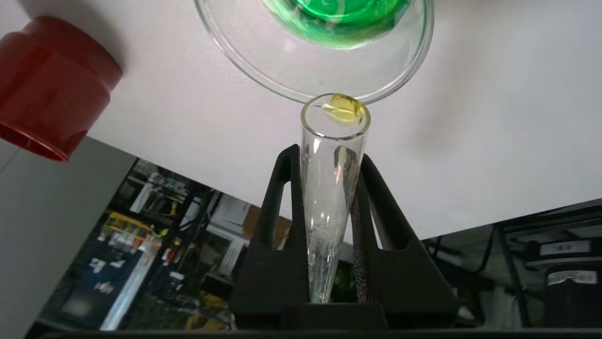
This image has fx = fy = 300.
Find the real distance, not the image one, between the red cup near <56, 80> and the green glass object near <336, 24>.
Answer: 0.208 m
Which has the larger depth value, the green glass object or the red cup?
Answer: The red cup
